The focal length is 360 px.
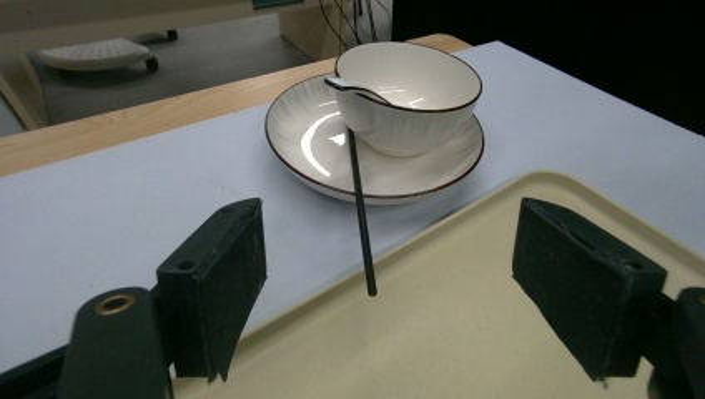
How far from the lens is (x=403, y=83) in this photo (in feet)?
1.06

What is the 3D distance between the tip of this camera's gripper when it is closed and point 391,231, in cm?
14.8

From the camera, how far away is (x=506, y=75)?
1.452 ft

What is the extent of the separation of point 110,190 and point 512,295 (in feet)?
0.97

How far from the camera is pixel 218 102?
40.4 cm

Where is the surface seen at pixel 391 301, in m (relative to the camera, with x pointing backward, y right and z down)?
(-0.217, 0.023, 0.061)

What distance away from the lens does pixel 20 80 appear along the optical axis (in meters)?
1.20

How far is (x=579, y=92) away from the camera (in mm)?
423

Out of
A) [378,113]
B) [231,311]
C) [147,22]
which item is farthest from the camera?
[147,22]

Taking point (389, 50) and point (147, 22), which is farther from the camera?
point (147, 22)

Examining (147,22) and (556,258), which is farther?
(147,22)

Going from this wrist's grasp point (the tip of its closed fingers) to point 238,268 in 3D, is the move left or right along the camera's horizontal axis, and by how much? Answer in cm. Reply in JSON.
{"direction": "left", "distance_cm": 3.5}

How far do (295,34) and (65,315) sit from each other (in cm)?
188.0

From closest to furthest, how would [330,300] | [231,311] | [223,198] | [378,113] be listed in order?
[231,311] < [330,300] < [378,113] < [223,198]

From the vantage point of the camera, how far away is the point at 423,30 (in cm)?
116.1

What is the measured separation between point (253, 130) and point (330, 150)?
0.264ft

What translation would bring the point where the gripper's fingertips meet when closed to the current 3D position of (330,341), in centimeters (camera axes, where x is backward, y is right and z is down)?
(-8.4, -2.2, 7.0)

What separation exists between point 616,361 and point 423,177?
0.745 feet

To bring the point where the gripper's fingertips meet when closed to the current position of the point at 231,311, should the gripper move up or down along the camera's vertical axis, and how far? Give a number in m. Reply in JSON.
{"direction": "down", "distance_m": 0.017}

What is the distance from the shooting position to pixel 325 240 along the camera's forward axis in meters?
0.25

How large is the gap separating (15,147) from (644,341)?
0.46 meters

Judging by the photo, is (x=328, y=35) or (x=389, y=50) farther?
(x=328, y=35)

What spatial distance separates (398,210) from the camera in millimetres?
274

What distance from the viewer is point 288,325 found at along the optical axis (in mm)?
199

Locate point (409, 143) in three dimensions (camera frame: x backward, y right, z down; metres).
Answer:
(-0.263, 0.041, -0.041)

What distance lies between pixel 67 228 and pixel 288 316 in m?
0.17

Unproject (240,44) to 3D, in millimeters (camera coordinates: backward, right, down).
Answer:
(-1857, -582, -805)
